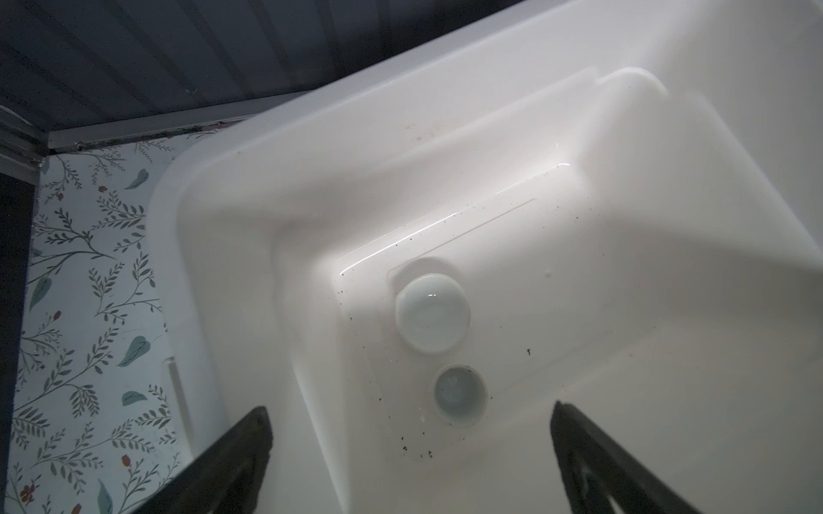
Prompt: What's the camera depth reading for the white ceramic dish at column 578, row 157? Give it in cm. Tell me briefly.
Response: 29.3 cm or so.

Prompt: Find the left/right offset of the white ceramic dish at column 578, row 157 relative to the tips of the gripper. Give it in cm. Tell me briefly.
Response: 17.3 cm to the right or so.

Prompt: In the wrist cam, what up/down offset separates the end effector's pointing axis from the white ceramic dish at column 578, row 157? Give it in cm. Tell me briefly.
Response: 4.1 cm up.

